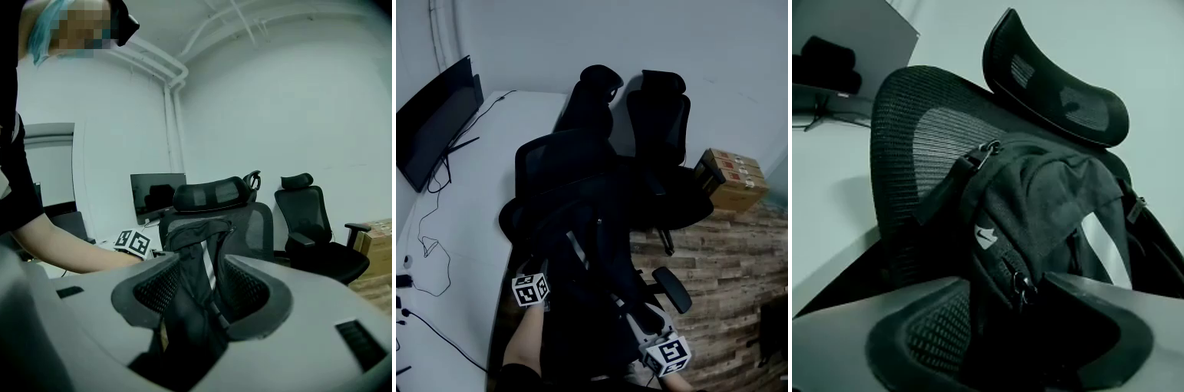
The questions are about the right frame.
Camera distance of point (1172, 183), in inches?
Roughly 40.2 in.
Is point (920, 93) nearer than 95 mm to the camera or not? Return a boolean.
False
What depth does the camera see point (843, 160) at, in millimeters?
Roughly 323 mm.
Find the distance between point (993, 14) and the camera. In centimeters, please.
Roughly 96.2 cm.
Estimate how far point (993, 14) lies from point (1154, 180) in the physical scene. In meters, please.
Roughly 1.661 m.
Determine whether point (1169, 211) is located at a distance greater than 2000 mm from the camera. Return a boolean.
False
